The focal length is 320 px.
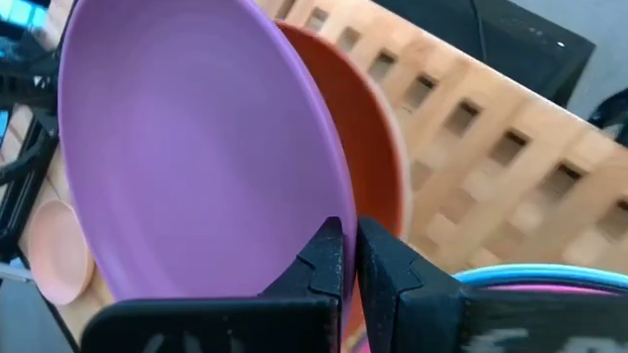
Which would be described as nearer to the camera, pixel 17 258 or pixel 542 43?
pixel 542 43

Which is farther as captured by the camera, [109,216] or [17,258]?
[17,258]

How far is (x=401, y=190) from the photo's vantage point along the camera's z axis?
0.483ft

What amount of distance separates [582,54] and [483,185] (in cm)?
58.1

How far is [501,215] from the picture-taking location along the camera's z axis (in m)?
0.159

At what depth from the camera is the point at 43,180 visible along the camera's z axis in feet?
2.204

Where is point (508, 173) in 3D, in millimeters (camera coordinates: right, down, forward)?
(96, -2, 157)

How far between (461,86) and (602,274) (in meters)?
0.101

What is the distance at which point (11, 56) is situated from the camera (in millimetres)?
584

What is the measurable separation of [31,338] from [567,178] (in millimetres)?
981

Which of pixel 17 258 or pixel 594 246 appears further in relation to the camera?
pixel 17 258

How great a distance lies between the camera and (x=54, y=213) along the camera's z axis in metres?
0.652

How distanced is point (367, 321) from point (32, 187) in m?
0.840

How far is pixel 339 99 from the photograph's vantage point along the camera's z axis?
16.2 centimetres

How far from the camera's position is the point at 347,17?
19.3cm

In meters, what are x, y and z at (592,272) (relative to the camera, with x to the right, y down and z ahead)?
(0.108, 0.037, 0.122)

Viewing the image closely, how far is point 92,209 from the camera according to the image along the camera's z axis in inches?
6.86

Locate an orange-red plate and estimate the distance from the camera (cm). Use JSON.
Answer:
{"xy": [377, 167], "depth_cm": 15.3}
